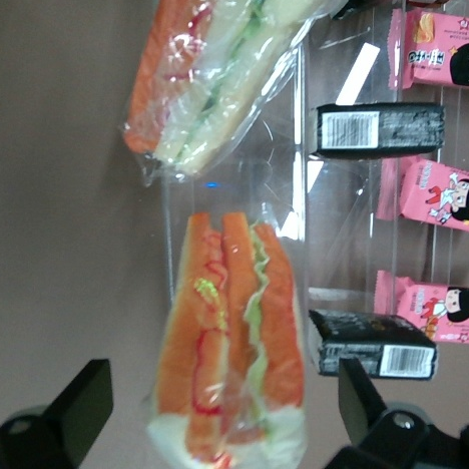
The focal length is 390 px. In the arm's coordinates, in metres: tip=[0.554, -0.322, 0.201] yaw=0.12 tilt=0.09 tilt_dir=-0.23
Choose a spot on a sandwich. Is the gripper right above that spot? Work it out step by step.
Sandwich: pixel (229, 384)
Spot straight below the gripper: (228, 361)
Error right in the image ≈ 0.000 m
Error up in the image ≈ 0.012 m, after correcting for the viewing angle (in raw pixels, the point is below the landing spot)
Image right, in the arm's axes = (cos(yaw), sin(yaw)) = (cos(0.12), sin(0.12)) = (0.993, 0.120)
Image up, in the arm's axes = (-sin(yaw), cos(yaw)) = (-0.120, 0.993)
Move = error right · image right + error up · image up = 0.000 · (0.993, 0.120) + 0.012 · (-0.120, 0.993) = (-0.001, 0.012) m
New position = tip + move = (0.554, -0.322) + (-0.001, 0.012) = (0.553, -0.310) m
Length of the move = √((-0.001)² + 0.012²) = 0.012 m
Lined up (within 0.02 m)? 0.012 < 0.02, so yes
